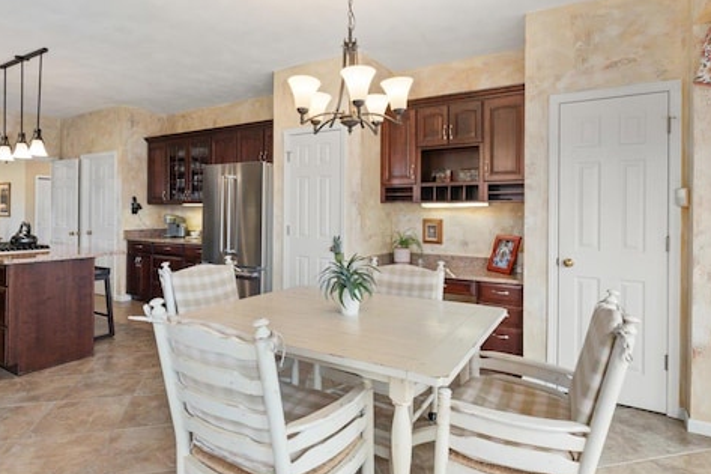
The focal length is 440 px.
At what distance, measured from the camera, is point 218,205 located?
192 inches

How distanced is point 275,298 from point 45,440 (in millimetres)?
1508

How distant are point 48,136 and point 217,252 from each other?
3.89 metres

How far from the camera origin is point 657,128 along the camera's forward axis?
2.80 meters

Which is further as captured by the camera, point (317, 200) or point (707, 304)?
point (317, 200)

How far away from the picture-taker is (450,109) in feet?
12.9

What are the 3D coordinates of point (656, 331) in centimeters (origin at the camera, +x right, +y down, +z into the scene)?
(190, 59, 289)

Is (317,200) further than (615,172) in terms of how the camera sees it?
Yes

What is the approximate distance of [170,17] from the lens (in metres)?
3.14

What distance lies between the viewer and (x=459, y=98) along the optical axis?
12.7 ft

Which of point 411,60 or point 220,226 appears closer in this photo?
point 411,60

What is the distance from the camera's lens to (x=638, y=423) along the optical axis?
9.24 ft

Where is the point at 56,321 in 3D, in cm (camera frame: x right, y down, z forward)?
(-247, 69, 362)

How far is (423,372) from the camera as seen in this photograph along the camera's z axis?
146 centimetres

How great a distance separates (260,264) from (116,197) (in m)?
2.76

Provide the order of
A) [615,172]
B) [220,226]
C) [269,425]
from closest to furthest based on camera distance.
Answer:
[269,425] < [615,172] < [220,226]

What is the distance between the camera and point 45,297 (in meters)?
3.54

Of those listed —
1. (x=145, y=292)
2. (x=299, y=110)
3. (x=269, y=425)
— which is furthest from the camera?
(x=145, y=292)

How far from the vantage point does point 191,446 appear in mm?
1687

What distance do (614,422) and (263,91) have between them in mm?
4573

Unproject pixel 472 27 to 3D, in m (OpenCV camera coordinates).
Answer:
(0.91, -1.63, 3.36)

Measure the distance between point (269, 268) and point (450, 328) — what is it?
2887 mm

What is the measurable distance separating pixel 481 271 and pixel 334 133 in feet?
5.95
